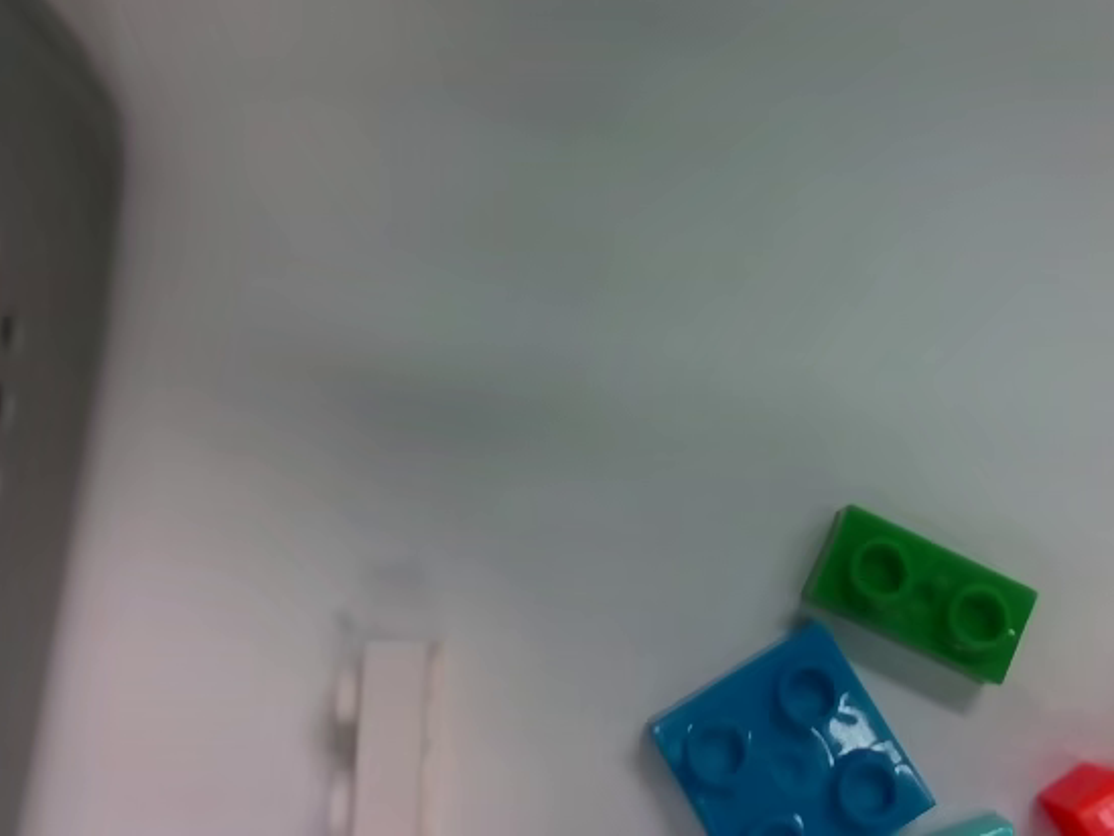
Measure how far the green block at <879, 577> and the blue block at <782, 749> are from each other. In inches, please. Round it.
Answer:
~1 inch
